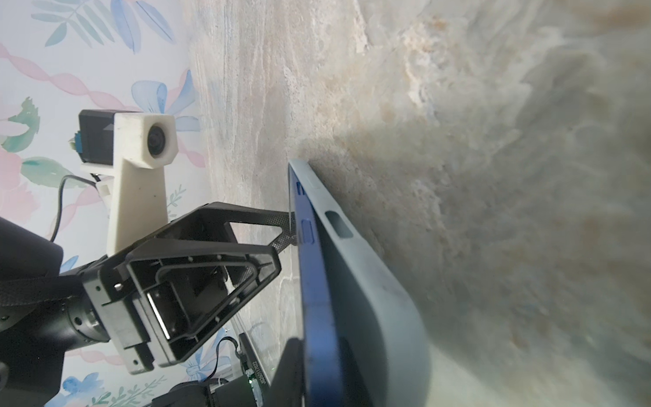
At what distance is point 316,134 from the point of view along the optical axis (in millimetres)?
174

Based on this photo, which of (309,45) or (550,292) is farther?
(309,45)

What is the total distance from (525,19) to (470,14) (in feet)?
0.051

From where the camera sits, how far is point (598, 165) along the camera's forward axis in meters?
0.067

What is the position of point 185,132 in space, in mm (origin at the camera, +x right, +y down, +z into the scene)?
(-292, -139, 599)

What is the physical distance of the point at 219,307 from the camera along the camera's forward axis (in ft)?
0.564

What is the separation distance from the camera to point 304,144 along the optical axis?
0.192m

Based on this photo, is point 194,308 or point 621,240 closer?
point 621,240

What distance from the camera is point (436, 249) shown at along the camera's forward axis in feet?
0.371

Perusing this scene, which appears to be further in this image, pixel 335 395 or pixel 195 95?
pixel 195 95

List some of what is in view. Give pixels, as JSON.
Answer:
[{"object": "case", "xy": [375, 310]}]

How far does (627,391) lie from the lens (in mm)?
73

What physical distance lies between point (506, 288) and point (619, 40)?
0.064 m

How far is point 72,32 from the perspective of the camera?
0.476 metres

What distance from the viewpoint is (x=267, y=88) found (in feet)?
0.747

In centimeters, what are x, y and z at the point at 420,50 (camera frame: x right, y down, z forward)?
(3.3, -5.0, 10.0)

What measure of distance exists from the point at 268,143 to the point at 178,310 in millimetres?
135

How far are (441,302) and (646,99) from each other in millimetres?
82
